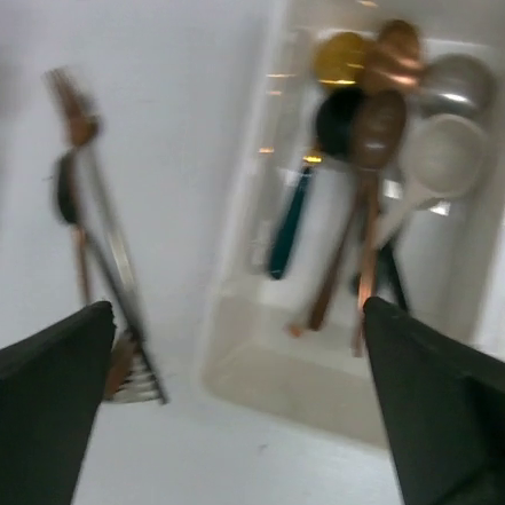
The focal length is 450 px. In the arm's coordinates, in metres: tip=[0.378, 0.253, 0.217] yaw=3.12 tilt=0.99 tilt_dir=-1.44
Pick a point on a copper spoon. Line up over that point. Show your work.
Copper spoon: pixel (380, 120)
Going straight down, the gripper lands at: (303, 300)
Gap right in the image: about 0.055 m
Gap up in the image: about 0.106 m
Image right, in the arm's axes = (cos(yaw), sin(yaw)) = (cos(3.12), sin(3.12)) = (-1.000, 0.022)
Image up, in the arm's axes = (-sin(yaw), cos(yaw)) = (-0.022, -1.000)
Move = gap right * image right + gap up * image up = 0.055 * (-1.000, 0.022) + 0.106 * (-0.022, -1.000) = (-0.057, -0.105) m
Target = tip + move = (0.378, 0.253) + (-0.057, -0.105) = (0.321, 0.148) m
Length of the move = sqrt((-0.057)^2 + (-0.105)^2) = 0.119 m
Already lined up (within 0.02 m)? 0.119 >= 0.02, so no
